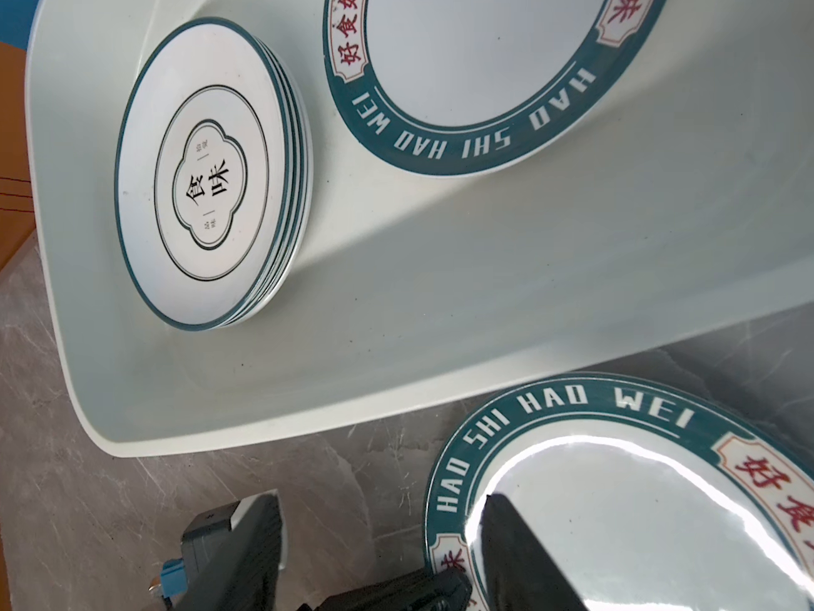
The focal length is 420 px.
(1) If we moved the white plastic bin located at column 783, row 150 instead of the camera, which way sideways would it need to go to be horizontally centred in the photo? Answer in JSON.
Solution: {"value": "left"}
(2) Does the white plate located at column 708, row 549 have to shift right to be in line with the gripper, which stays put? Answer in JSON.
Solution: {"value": false}
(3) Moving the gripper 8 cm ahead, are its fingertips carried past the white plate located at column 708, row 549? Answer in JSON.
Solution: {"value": true}
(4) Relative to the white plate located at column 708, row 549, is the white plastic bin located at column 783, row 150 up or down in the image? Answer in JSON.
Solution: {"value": "up"}
